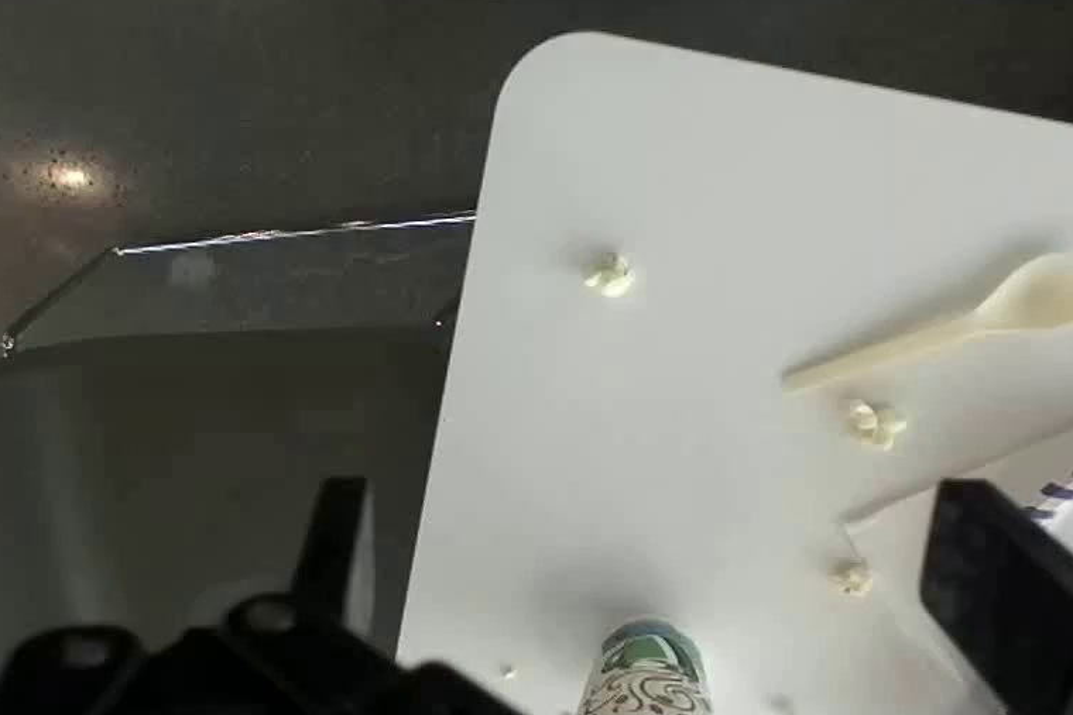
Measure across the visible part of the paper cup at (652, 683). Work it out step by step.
Real size ≈ 6.7 cm
Endpoints: (584, 692), (706, 676)
Size in the image = √((706 − 584)² + (692 − 676)²) = 123 px
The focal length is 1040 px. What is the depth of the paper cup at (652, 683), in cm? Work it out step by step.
Depth = focal length × real size / size in the image = 1040 × 6.7 / 123 = 56.7 cm
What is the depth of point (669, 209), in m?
0.521
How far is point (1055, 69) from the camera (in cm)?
115.3
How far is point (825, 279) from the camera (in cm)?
51.8
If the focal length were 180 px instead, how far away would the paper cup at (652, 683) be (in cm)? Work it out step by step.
Depth = focal length × real size / size in the image = 180 × 6.7 / 123 = 9.8 cm
